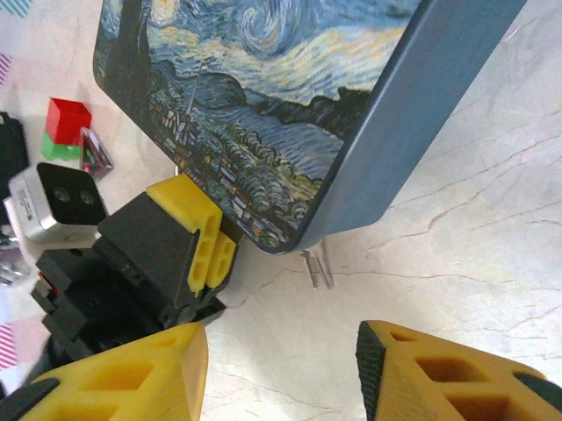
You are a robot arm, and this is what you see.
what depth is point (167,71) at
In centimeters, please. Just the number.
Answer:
15.3
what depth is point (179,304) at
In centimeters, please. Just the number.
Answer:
16.3
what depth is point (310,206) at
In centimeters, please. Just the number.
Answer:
11.4
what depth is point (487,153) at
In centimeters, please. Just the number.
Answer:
14.1
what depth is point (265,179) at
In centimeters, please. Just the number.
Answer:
12.5
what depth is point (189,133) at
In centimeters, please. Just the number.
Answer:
15.0
